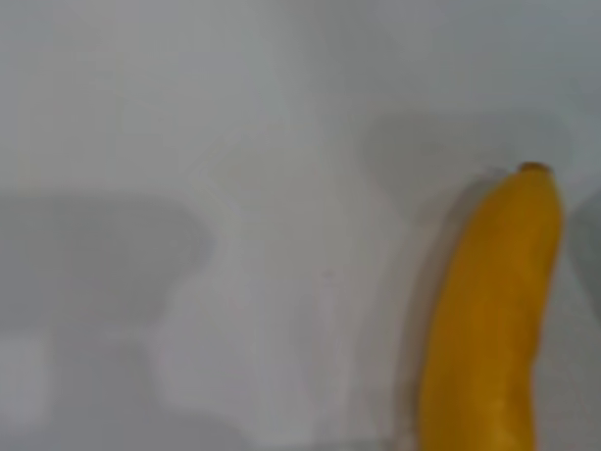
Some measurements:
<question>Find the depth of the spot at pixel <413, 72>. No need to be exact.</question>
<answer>around 260 millimeters</answer>
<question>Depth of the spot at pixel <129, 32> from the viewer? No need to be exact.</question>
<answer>around 245 millimeters</answer>
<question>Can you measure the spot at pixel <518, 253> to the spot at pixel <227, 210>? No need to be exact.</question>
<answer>around 107 millimeters</answer>
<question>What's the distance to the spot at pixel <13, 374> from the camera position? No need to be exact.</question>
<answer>around 207 millimeters</answer>
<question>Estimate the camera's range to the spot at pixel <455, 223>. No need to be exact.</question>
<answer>around 245 millimeters</answer>
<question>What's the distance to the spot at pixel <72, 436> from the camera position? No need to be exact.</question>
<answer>around 204 millimeters</answer>
